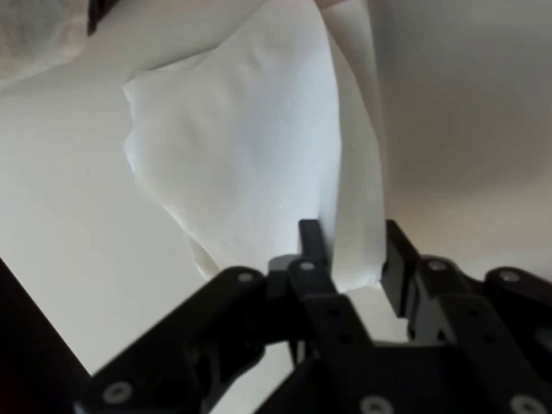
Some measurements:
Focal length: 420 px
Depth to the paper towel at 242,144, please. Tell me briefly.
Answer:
Estimated at 0.201 meters.
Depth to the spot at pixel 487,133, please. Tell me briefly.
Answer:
Estimated at 0.181 meters.
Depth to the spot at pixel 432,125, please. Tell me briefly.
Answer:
Estimated at 0.184 meters.
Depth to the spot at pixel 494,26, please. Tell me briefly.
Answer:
Estimated at 0.164 meters.
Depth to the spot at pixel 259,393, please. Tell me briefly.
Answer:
Estimated at 0.286 meters.
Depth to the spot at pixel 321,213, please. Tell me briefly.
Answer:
Estimated at 0.161 meters.
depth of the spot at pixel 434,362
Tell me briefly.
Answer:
That's 0.091 meters.
